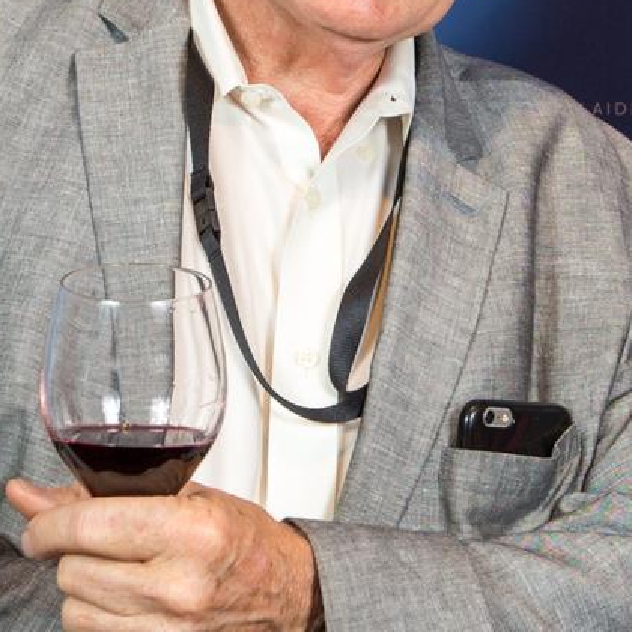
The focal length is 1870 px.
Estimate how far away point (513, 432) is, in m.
2.352
